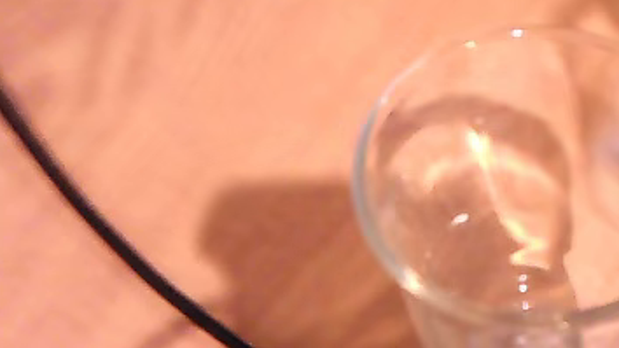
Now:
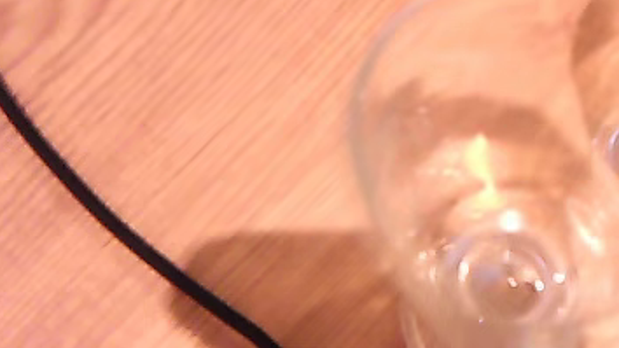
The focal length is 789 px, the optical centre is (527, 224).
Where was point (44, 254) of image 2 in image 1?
[101, 320]
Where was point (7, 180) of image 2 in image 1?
[60, 251]
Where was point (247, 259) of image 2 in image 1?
[287, 315]
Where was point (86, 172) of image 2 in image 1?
[132, 238]
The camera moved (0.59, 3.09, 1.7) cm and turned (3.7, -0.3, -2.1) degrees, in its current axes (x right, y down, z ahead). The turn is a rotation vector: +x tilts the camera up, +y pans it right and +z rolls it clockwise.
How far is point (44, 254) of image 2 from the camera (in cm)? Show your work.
Same point in image 1: (101, 320)
Lens distortion: small
Corrected for the turn = (101, 320) rotated by (-3.7, 0.3, 2.1) degrees = (98, 356)
Parallax in y = 356 - 254 = 102 px
Pixels from centre = 356 - 224 = 132 px
Depth = (focal length · move down - pixels from centre · move ahead) / parallax = (789 · 3.09 - 132 · 1.7) / 102 = (2438.01 - 224.4) / 102 = 2213.61 / 102 = 21.7 cm
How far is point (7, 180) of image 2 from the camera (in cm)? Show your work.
Same point in image 1: (60, 251)
Lens distortion: small
Corrected for the turn = (60, 251) rotated by (-3.7, 0.3, 2.1) degrees = (62, 285)
Parallax in y = 285 - 180 = 105 px
Pixels from centre = 285 - 224 = 61 px
Depth = (focal length · move down - pixels from centre · move ahead) / parallax = (789 · 3.09 - 61 · 1.7) / 105 = (2438.01 - 103.7) / 105 = 2334.31 / 105 = 22.2 cm
